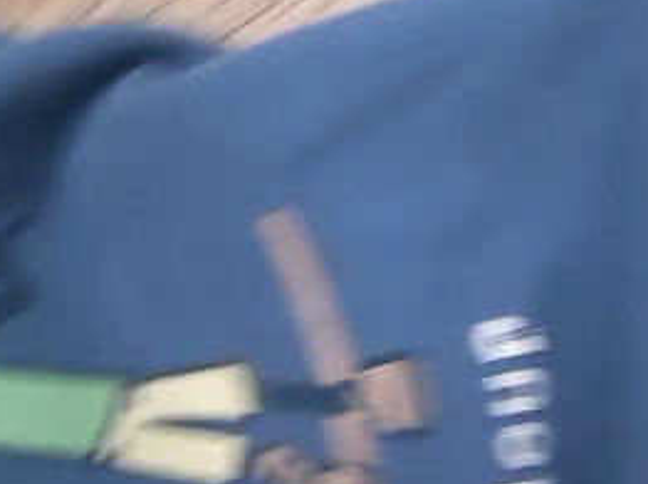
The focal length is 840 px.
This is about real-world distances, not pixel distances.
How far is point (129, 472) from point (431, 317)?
0.06 m

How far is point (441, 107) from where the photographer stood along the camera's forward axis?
0.16 metres

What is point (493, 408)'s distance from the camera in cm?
14.6

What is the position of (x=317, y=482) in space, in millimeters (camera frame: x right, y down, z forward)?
(-1, 44, 151)

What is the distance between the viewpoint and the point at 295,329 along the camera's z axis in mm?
159

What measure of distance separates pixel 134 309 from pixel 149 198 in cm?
2.3

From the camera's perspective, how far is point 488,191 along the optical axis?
157 millimetres

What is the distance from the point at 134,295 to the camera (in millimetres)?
167

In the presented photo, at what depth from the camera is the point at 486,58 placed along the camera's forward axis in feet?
0.53

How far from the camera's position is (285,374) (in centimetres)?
15.7

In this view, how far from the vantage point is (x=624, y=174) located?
0.493 ft

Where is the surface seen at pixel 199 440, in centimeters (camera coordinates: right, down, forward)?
(-2.3, 3.7, 15.7)

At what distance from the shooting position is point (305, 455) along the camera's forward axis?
15.3cm

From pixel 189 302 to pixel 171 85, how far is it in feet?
0.15

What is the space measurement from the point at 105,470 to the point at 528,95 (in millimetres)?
107

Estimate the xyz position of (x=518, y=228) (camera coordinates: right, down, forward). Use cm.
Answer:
(3.6, -0.3, 15.3)

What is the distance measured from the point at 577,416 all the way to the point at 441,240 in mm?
40

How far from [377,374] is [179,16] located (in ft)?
0.29
